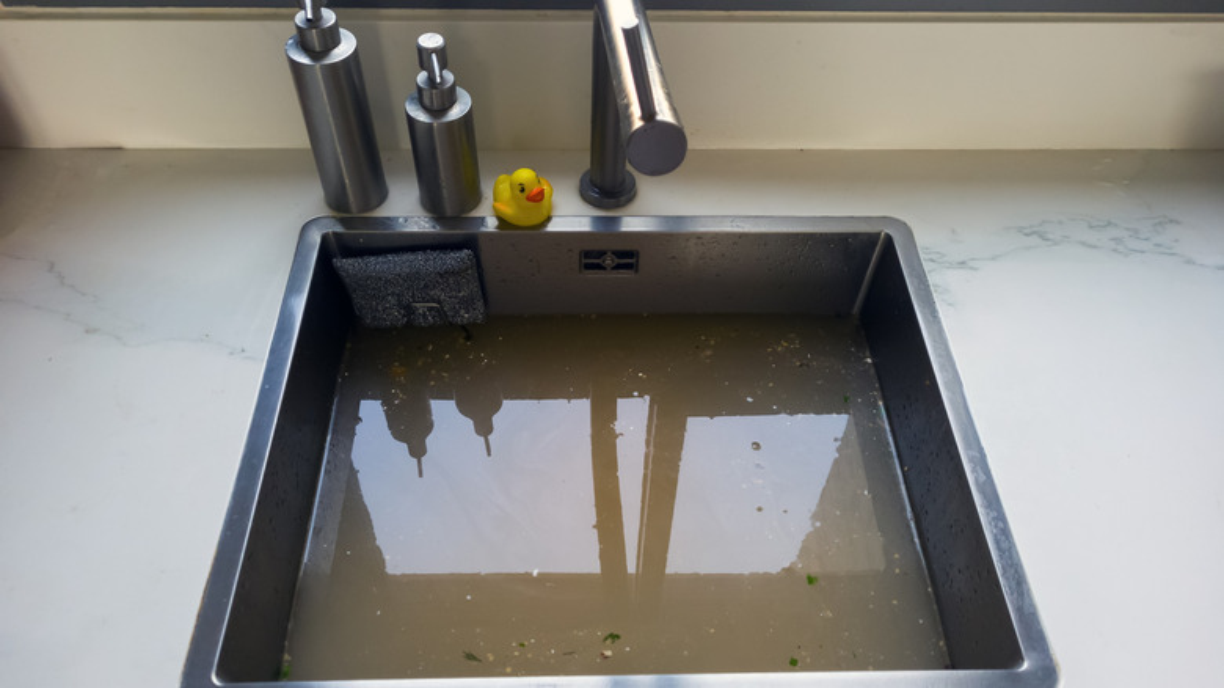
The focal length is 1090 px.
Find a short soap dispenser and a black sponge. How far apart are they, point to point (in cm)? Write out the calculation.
Short soap dispenser: pixel (441, 134), depth ≈ 93.1 cm
Black sponge: pixel (415, 288), depth ≈ 99.3 cm
Offset in the image plane ≈ 13.2 cm
Depth offset = 99.3 - 93.1 = 6.2 cm
Total distance = √(offset in the image plane² + depth offset²) = √(13.2² + 6.2²) = 14.6 cm
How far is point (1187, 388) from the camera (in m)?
0.91
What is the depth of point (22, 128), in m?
1.07
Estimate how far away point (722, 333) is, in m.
1.04
